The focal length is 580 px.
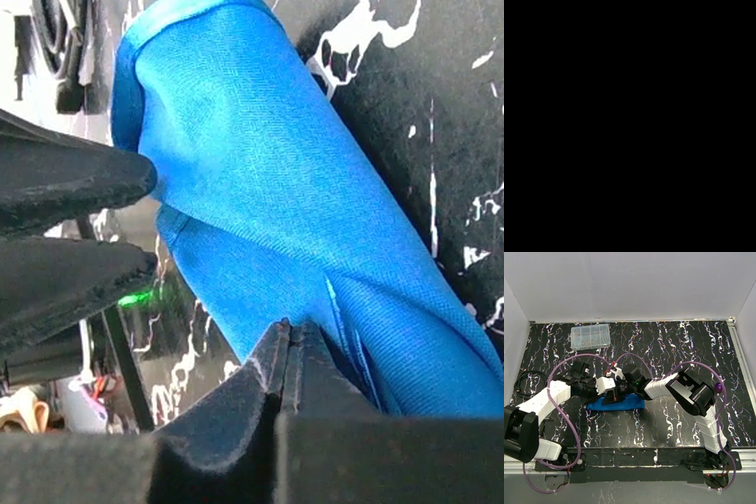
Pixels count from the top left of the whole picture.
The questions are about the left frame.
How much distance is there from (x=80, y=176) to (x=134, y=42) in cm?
4.1

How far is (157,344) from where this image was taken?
11.82 inches

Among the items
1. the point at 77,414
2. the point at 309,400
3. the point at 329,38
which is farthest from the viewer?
the point at 77,414

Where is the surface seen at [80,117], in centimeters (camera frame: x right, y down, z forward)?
(-11.1, -8.8, 39.7)

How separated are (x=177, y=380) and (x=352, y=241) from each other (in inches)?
7.41

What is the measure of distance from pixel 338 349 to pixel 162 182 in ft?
0.20

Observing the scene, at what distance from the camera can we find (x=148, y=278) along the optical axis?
15.4cm

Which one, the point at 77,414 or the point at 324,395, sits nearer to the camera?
the point at 324,395

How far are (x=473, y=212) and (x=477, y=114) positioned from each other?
0.71 inches

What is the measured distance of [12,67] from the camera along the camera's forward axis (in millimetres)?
564

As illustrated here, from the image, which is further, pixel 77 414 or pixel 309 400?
pixel 77 414

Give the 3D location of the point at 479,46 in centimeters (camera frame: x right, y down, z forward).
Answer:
(4.1, -3.7, 10.1)

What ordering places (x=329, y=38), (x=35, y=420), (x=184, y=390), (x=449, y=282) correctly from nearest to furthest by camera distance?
1. (x=449, y=282)
2. (x=329, y=38)
3. (x=184, y=390)
4. (x=35, y=420)

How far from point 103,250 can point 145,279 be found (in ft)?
0.04

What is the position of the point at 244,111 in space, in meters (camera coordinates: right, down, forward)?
(-0.001, -0.031, 0.129)

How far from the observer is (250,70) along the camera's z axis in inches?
5.17

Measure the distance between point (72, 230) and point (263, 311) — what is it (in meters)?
0.30

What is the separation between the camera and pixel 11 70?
22.26 inches

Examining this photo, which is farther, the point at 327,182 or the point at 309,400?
the point at 327,182

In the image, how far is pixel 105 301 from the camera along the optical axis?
0.483 ft

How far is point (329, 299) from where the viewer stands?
12.2 cm

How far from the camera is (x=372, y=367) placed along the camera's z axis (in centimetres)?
10.9

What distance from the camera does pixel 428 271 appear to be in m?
0.11
